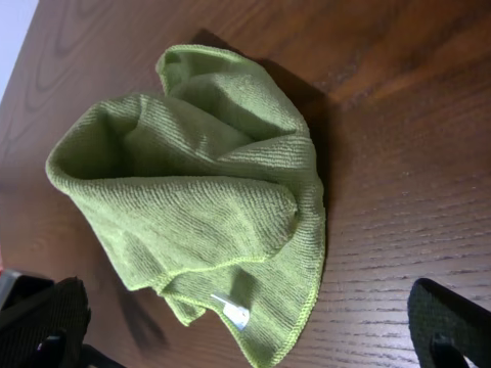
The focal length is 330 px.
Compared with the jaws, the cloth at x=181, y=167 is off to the left.
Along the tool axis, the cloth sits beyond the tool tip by 9.2 cm.
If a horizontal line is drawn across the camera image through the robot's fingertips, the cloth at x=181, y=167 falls above it.
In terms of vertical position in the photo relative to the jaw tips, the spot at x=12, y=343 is further down.
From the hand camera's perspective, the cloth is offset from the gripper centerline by 0.5 cm up.
